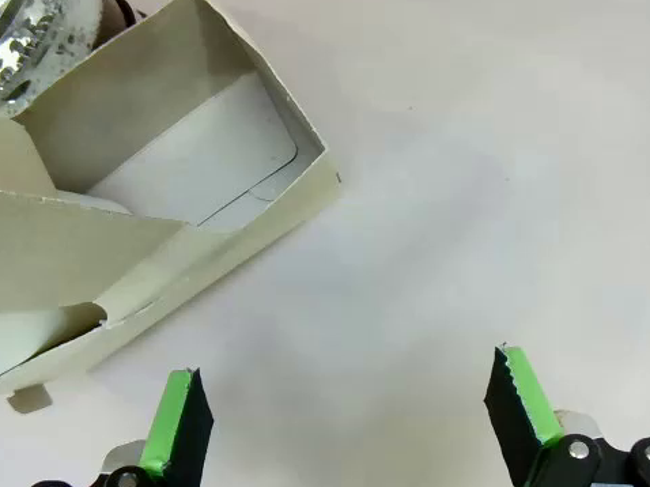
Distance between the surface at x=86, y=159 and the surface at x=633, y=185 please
0.286 metres

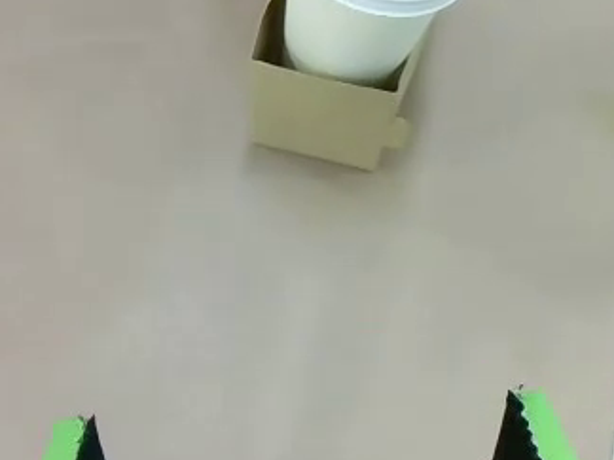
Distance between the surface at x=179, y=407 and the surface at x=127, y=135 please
0.183 metres

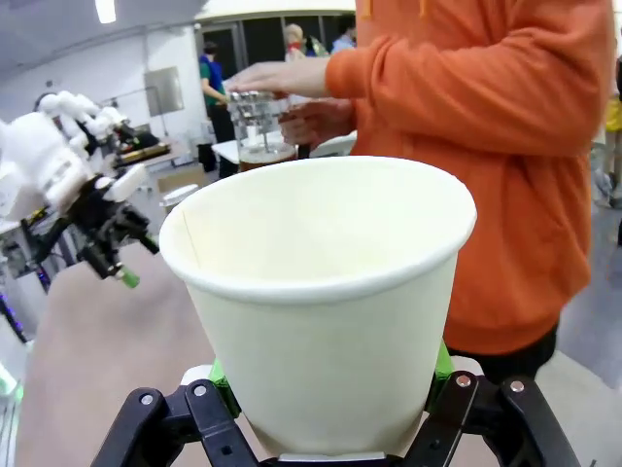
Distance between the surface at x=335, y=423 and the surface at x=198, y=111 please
6.474 metres

